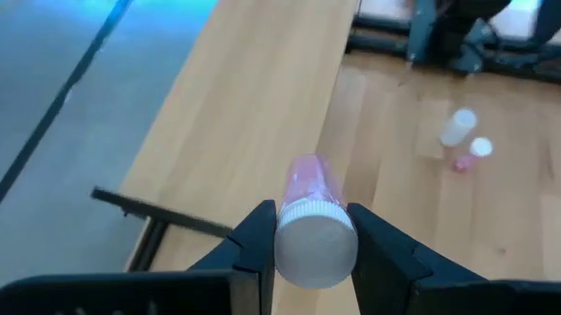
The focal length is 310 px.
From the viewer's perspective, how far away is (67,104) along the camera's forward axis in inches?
65.73

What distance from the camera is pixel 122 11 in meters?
1.950

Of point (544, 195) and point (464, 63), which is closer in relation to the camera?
point (544, 195)

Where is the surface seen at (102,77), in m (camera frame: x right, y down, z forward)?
(-0.988, -0.443, 1.730)

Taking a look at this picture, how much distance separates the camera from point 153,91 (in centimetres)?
165.8

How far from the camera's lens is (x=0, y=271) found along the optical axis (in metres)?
1.308

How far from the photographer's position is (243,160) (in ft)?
1.115

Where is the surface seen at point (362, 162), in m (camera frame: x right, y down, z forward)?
(0.129, 0.008, 0.483)

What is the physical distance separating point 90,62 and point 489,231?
2.046 metres

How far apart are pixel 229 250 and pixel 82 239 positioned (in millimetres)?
1562

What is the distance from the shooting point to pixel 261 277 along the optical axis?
6.0cm

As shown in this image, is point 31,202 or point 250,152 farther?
point 31,202

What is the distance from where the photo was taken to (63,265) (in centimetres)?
129.4

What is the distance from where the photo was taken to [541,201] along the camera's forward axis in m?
0.434

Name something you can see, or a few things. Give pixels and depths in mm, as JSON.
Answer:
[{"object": "pink bottle", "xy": [310, 214], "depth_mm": 86}]

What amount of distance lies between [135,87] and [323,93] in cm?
158.3

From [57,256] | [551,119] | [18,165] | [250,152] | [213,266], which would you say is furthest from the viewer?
[18,165]

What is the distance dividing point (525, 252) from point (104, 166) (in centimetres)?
160.1
